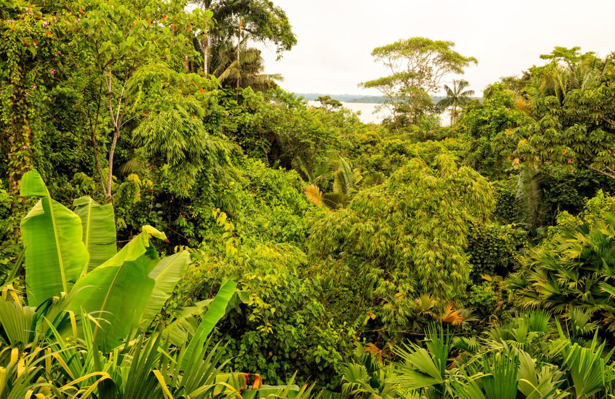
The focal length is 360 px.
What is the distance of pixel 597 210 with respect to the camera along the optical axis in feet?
25.8

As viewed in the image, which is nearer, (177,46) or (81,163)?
(177,46)

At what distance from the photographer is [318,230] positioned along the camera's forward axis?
750cm

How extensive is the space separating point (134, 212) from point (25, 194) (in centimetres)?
507

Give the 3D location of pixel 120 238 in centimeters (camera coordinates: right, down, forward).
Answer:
(-435, 92, 840)

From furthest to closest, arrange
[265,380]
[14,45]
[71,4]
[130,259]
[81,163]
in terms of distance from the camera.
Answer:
1. [81,163]
2. [71,4]
3. [14,45]
4. [265,380]
5. [130,259]

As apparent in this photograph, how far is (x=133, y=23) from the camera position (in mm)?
6441

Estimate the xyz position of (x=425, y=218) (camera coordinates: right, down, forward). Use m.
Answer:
(2.32, 0.37, 7.11)

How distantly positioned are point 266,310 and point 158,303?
66.0 inches

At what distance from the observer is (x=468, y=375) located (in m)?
3.54

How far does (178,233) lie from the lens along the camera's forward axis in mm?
7945

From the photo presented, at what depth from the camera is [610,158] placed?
10.2m

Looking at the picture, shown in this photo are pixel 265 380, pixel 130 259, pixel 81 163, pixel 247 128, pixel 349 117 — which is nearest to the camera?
pixel 130 259

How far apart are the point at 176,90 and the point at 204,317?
24.2 ft

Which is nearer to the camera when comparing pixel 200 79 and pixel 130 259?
pixel 130 259

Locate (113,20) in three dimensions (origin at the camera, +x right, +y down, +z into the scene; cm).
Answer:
(-343, -316, 637)

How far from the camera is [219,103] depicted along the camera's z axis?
14.9 meters

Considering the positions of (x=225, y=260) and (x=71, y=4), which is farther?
(x=71, y=4)

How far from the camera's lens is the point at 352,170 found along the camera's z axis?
16.4 m

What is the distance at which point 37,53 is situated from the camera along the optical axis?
6.38 meters

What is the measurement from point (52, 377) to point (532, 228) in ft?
44.6

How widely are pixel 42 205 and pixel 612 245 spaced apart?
7.56 meters

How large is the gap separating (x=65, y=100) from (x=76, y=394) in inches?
326
